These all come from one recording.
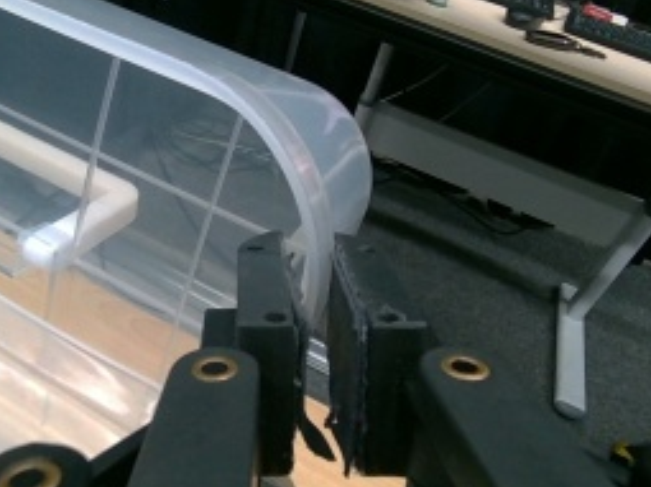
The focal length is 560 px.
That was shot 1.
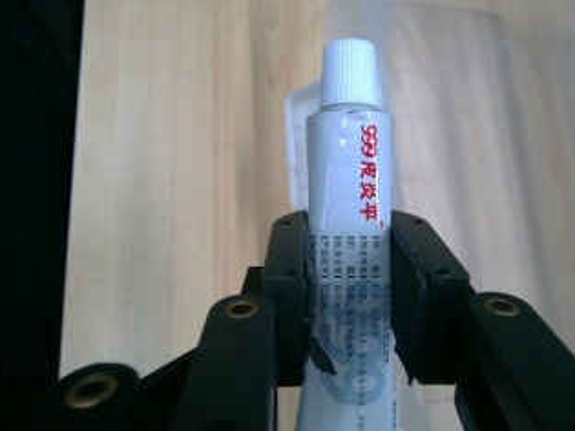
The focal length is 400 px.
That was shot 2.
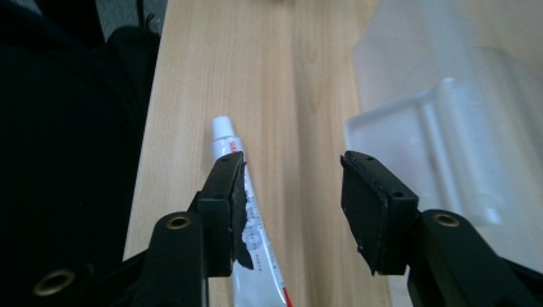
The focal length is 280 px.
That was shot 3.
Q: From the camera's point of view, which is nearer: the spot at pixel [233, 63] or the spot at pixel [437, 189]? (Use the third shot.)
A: the spot at pixel [437, 189]
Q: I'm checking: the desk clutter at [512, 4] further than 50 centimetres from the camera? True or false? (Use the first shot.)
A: true
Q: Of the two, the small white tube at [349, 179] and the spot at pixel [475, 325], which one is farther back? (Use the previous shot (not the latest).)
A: the small white tube at [349, 179]
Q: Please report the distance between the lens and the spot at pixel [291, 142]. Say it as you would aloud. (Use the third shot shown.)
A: twenty-one centimetres
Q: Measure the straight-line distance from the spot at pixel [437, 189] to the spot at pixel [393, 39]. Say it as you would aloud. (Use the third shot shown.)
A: nineteen centimetres
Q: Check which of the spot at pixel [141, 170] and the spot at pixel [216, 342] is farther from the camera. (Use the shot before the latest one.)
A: the spot at pixel [141, 170]
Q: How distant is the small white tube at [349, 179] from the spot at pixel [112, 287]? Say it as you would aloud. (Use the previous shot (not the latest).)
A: nineteen centimetres
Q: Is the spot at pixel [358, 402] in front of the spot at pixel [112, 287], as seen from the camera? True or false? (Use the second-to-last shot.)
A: true
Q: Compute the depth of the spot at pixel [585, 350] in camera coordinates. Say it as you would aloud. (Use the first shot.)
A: one hundred fifty-eight centimetres
